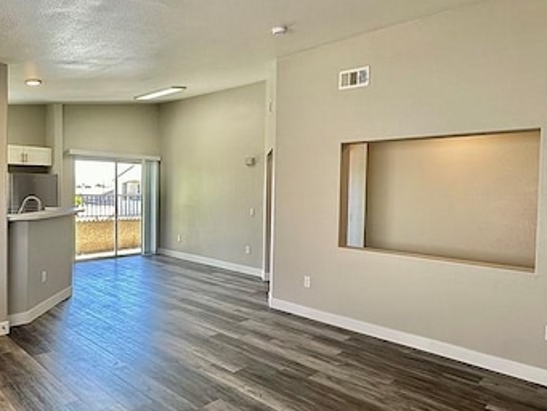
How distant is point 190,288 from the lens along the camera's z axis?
20.8ft

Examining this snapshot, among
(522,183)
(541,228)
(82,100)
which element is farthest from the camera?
(82,100)

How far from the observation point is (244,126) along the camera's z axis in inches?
295

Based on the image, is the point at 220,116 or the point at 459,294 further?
the point at 220,116

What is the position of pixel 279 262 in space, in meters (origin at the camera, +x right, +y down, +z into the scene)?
(0.06, 0.66, 5.23)

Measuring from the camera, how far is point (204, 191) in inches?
327

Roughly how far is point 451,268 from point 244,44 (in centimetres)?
275

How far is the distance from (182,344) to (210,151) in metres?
4.63

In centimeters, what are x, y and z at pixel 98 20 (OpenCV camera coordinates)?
(-134, -141, 336)

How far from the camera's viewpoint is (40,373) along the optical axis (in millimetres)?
3390

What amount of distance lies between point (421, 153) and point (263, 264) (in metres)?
3.44

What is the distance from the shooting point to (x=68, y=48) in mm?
4026

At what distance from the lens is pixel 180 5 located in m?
3.20

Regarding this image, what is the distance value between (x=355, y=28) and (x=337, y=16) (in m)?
0.41

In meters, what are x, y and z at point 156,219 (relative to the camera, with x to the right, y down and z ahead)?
(-2.47, 0.28, 9.27)

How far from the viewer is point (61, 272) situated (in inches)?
217

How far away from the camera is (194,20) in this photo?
3.52m

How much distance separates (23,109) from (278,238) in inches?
218

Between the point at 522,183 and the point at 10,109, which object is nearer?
the point at 522,183

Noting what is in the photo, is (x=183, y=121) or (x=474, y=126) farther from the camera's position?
(x=183, y=121)

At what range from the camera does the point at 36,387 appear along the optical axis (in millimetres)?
3147

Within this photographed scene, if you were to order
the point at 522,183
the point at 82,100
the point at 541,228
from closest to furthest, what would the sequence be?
the point at 541,228 < the point at 522,183 < the point at 82,100

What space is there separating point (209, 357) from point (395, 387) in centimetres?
149
